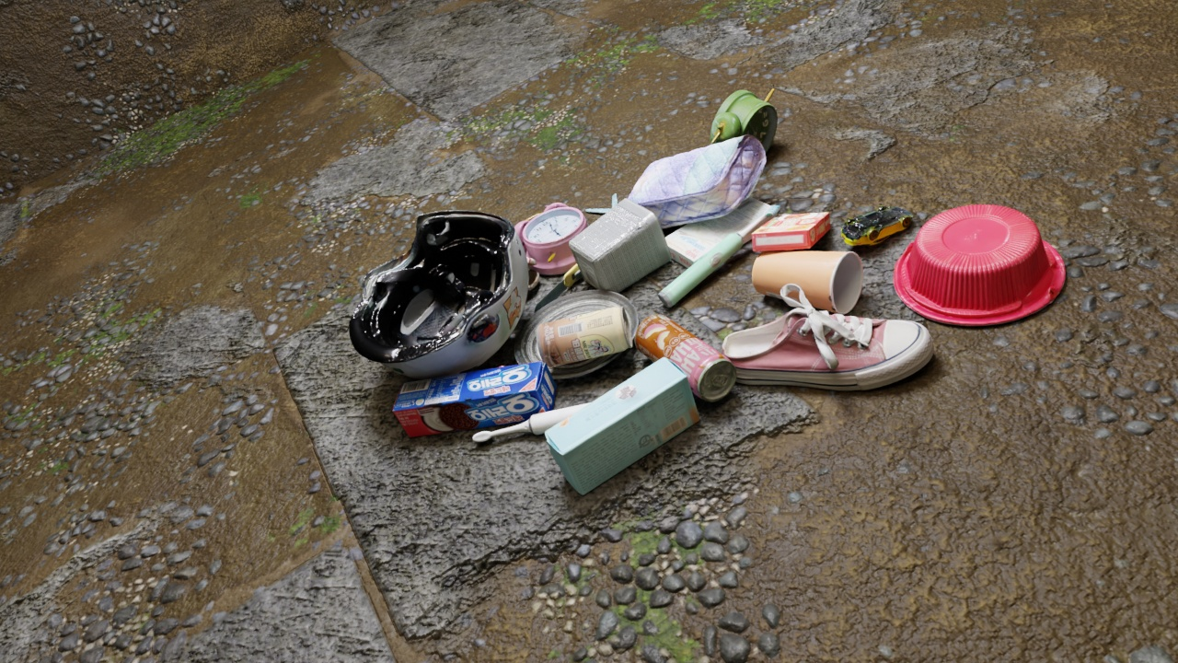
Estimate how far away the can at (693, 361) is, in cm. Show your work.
Opposite edges: (642, 321), (729, 392)
Actual size ~ 13.9 cm
Size in the image = sqrt((729 - 642)**2 + (392 - 321)**2) = 112 px
Focal length ~ 840 px
Distance = focal length * actual size / size in the image = 840 * 13.9 / 112 = 104.2 cm
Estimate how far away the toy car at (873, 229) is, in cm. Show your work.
Opposite edges: (842, 239), (912, 214)
Actual size ~ 10.0 cm
Size in the image = sqrt((912 - 842)**2 + (239 - 214)**2) = 74 px
Distance = focal length * actual size / size in the image = 840 * 10.0 / 74 = 113.5 cm
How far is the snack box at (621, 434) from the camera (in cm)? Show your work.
Opposite edges: (557, 464), (688, 380)
Actual size ~ 18.0 cm
Size in the image = sqrt((688 - 557)**2 + (464 - 380)**2) = 156 px
Distance = focal length * actual size / size in the image = 840 * 18.0 / 156 = 96.9 cm
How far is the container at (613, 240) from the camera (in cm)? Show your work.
Opposite edges: (580, 271), (659, 222)
Actual size ~ 13.5 cm
Size in the image = sqrt((659 - 580)**2 + (271 - 222)**2) = 93 px
Distance = focal length * actual size / size in the image = 840 * 13.5 / 93 = 121.9 cm
